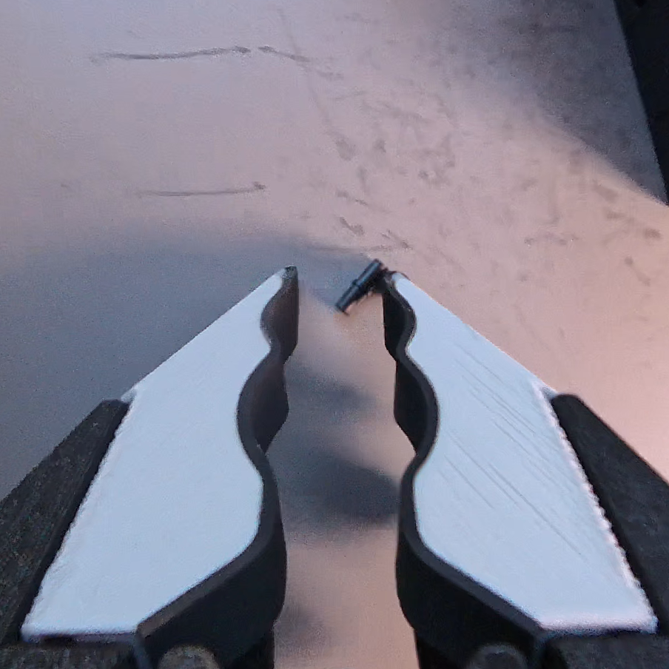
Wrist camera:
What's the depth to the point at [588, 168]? It's 155 millimetres away.
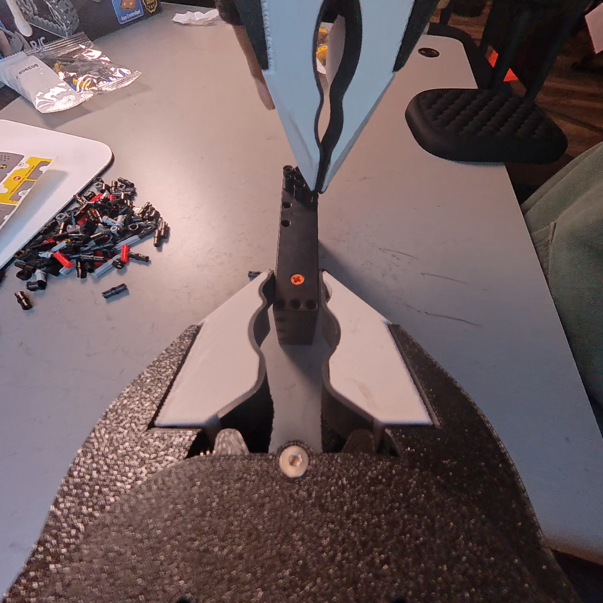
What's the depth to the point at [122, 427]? It's 62 millimetres away.
